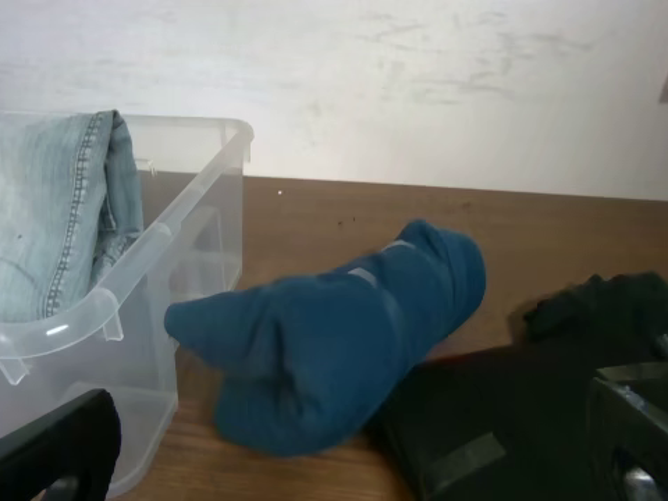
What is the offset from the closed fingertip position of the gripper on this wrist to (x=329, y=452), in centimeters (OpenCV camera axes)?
(-0.2, 8.8, 17.9)

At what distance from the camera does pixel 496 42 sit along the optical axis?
0.53 meters

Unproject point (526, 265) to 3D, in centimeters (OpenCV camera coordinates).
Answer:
(19.6, 1.5, 45.9)

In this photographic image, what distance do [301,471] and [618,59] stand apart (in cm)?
56.5

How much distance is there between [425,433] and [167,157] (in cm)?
29.6

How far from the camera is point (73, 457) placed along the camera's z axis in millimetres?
79

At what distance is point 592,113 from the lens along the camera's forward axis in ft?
1.83

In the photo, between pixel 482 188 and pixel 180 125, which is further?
pixel 482 188

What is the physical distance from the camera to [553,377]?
0.26m

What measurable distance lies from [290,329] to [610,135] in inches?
21.61

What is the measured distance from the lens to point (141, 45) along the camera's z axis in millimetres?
561

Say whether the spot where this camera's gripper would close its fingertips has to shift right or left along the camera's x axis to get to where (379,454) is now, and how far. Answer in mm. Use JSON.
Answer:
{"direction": "right", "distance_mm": 28}

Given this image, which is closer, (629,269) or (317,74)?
(629,269)

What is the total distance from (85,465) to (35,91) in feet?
2.23

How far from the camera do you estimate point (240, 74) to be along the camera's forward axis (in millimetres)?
569

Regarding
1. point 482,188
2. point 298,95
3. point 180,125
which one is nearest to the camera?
point 180,125

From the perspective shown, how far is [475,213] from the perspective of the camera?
1.821ft

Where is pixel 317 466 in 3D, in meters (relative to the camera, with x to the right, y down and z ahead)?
(-0.009, 0.128, 0.266)

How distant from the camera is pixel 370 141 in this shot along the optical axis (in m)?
0.60

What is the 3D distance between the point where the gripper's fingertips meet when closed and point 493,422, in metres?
0.17

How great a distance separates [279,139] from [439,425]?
465mm

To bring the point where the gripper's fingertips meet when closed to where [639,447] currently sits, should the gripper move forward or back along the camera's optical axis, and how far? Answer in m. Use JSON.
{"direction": "back", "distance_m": 0.018}

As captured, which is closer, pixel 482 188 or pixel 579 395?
pixel 579 395

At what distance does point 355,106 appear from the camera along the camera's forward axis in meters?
0.58

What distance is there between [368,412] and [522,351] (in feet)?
0.42

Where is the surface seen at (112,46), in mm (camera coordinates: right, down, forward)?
(-280, -258, 565)

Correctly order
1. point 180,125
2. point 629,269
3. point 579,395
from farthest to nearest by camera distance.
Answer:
point 629,269 → point 180,125 → point 579,395
